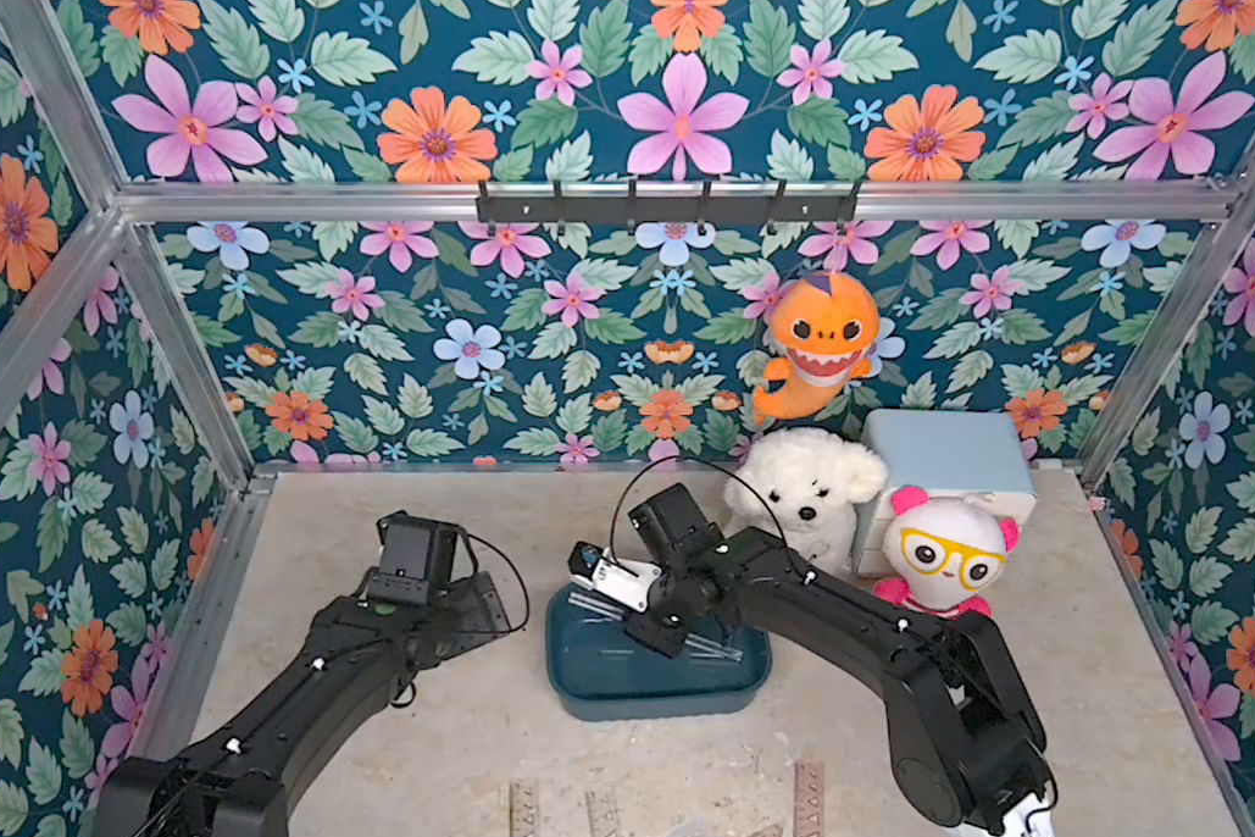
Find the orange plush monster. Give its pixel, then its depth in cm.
(826, 326), 98.6 cm
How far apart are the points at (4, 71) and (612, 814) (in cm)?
90.9
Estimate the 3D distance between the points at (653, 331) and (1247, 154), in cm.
64.9
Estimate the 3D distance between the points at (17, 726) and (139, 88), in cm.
62.5
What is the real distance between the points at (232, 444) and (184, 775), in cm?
83.4
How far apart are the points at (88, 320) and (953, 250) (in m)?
0.955
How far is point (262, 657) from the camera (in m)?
1.043
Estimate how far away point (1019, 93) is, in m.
0.880
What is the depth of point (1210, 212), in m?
0.950
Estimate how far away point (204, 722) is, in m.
0.989
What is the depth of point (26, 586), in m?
0.855
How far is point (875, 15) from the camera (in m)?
0.817
